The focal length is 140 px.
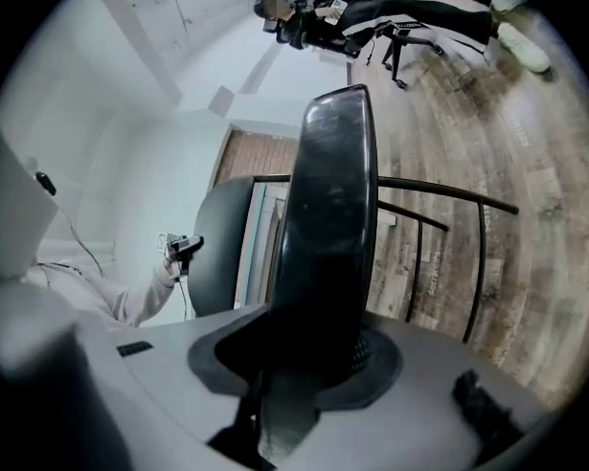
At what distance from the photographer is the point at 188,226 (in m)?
1.25

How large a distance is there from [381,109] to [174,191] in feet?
6.99

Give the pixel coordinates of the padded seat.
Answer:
(221, 250)

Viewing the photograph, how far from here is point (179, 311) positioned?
120.9 centimetres

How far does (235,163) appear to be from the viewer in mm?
1437

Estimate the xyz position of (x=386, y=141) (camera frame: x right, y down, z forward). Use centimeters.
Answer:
(68.3, -70.3, 85.5)

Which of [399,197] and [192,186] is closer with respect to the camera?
[399,197]

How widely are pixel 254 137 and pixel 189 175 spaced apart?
842mm

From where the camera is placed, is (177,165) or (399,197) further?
(177,165)

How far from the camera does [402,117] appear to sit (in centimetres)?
65.9

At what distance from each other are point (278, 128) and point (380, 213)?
1397mm

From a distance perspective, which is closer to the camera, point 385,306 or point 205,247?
point 205,247

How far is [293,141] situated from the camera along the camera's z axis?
1501 mm

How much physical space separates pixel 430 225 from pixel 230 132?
6.514 ft

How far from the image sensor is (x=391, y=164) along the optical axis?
2.642ft

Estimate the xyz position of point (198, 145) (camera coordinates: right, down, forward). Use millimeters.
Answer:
(-1051, -978, 1268)

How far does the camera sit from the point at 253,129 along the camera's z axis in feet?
4.63

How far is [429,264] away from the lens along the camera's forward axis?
478 mm
